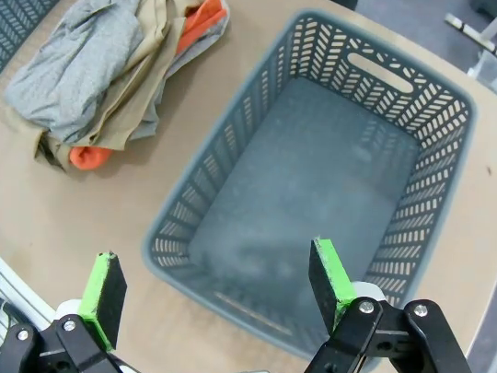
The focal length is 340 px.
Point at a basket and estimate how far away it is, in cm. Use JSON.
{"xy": [340, 145], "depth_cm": 42.1}
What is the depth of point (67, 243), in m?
0.37
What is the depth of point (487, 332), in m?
1.15
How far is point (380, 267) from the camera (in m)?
0.35
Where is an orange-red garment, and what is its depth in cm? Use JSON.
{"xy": [86, 158], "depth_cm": 32.9}
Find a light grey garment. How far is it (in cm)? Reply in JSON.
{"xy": [57, 90], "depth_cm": 30.2}
